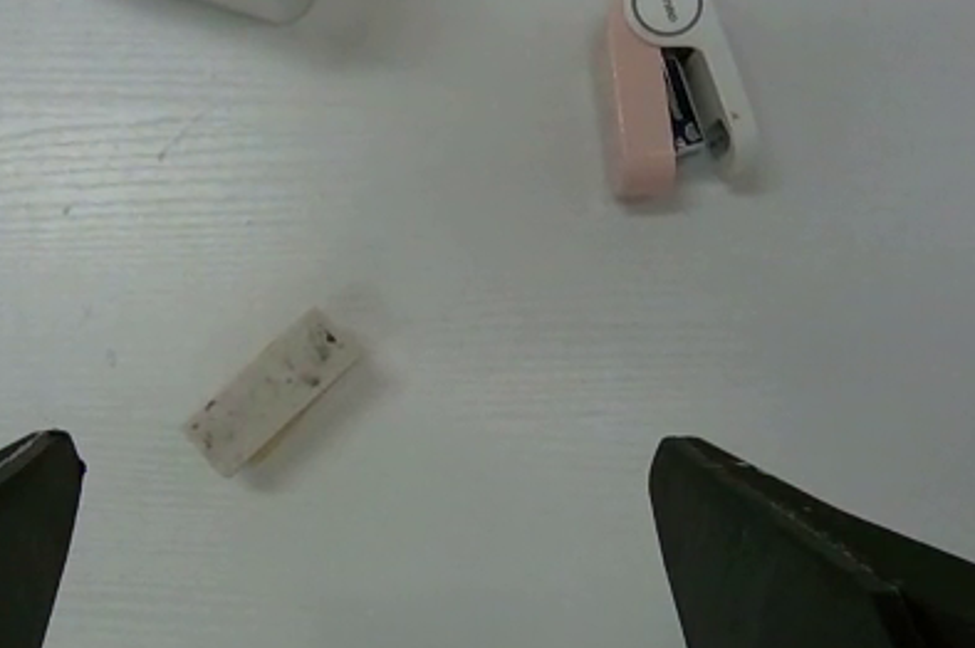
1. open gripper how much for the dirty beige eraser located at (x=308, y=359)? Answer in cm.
2.0 centimeters.
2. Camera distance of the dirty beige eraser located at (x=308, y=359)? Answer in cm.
28.3 centimeters.
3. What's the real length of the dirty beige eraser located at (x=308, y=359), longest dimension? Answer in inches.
2.1 inches.
